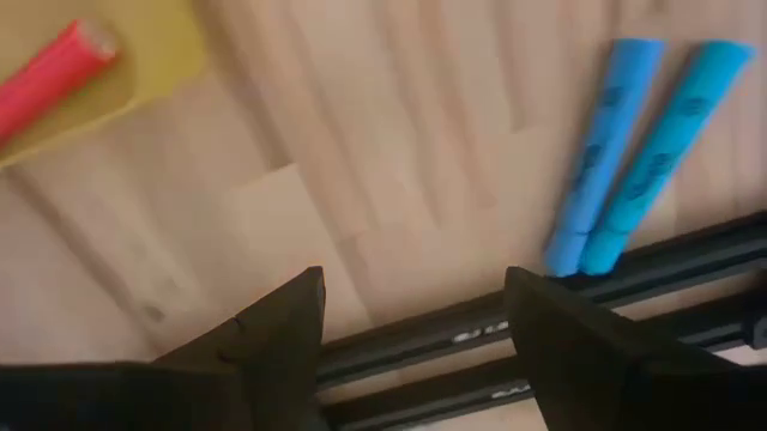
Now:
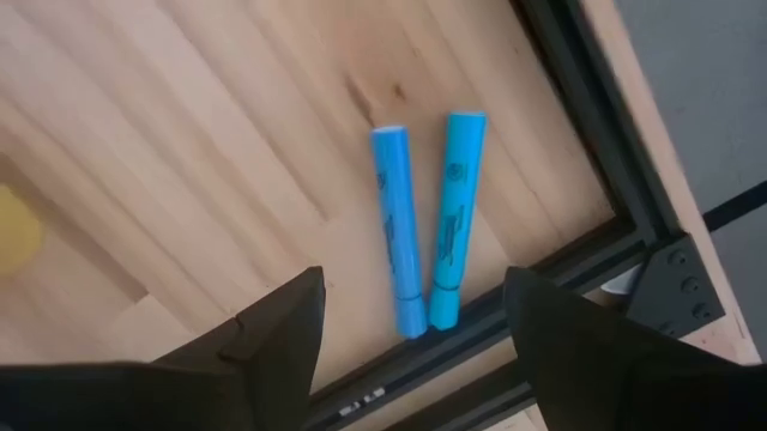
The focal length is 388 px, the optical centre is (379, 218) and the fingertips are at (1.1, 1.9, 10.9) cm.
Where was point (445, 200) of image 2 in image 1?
[660, 136]
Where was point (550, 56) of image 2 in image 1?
out of view
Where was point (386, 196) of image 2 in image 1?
[612, 115]
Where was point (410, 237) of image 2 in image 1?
[611, 168]
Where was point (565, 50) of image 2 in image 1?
out of view
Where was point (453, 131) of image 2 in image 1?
[709, 60]
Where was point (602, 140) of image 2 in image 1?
out of view
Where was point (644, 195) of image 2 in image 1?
out of view
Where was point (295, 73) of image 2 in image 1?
out of view
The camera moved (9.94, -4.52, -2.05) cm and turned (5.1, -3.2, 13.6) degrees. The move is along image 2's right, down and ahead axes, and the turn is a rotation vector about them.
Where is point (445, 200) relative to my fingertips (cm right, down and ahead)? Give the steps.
Match in image 1: (660, 136)
Lens distortion: small
Without the rotation = (660, 136) rotated by (-5.1, 3.2, -13.6) degrees = (663, 101)
Parallax in x = 663 - 445 = 218 px
Pixels from centre = 663 - 379 = 284 px
Depth = (focal length · move right - pixels from centre · move ahead) / parallax = (388 · 9.94 - 284 · (-2.05)) / 218 = (3856.72 - (-582.2)) / 218 = 4438.92 / 218 = 20.4 cm
Right of the camera = (x - centre x) · depth / focal length = (445 - 379) · 20.4 / 388 = 3.5 cm
Down from the camera = (y - centre y) · depth / focal length = (200 - 218) · 20.4 / 388 = -0.9 cm
From the fingertips = (right, down, depth) - fingertips = (3.5, -0.9, 20.4) - (1.1, 1.9, 10.9) = (2.4, -2.8, 9.5) cm
If I closed now, would that point be between the fingertips? no
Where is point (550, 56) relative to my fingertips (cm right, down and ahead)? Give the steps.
Match in image 1: out of view, so can't triangulate
Depth ≈ 17.7 cm
Right of the camera = (x - centre x) · depth / focal length = (550 - 379) · 17.7 / 388 = 7.8 cm
Down from the camera = (y - centre y) · depth / focal length = (56 - 218) · 17.7 / 388 = -7.4 cm
From the fingertips = (right, down, depth) - fingertips = (7.8, -7.4, 17.7) - (1.1, 1.9, 10.9) = (6.7, -9.3, 6.8) cm
If I closed now, would that point be between the fingertips? no
